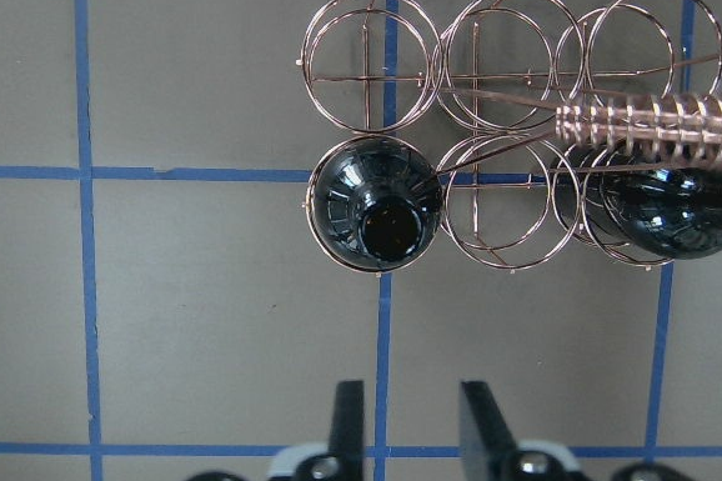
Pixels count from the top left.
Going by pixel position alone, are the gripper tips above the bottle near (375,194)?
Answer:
No.
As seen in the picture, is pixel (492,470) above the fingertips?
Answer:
No.
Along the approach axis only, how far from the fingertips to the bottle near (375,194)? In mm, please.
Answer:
I'd say 73 millimetres.
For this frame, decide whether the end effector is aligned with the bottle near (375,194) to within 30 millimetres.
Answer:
No.
